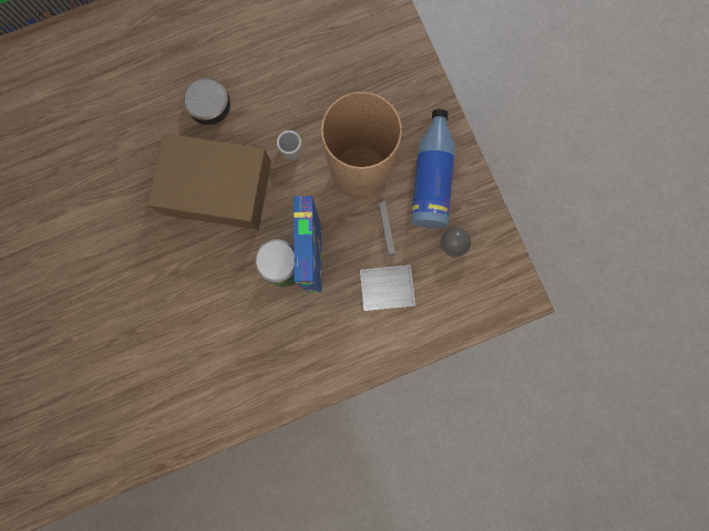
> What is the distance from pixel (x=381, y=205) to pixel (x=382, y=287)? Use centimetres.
15.6
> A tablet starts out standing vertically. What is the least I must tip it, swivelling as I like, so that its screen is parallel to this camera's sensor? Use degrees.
83
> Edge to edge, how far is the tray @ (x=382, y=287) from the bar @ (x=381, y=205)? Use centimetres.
2.3
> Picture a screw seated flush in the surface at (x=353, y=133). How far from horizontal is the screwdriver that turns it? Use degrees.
3
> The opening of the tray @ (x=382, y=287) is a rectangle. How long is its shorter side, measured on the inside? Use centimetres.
7.1
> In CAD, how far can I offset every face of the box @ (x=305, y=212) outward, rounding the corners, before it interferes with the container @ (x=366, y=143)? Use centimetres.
6.5
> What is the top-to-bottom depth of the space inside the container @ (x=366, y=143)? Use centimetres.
21.7
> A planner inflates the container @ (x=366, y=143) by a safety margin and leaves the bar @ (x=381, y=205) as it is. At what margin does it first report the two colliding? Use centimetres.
1.9
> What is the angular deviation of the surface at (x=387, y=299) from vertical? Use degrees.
90
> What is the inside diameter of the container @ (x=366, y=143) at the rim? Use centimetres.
11.9
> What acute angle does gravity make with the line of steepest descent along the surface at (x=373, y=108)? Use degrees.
1
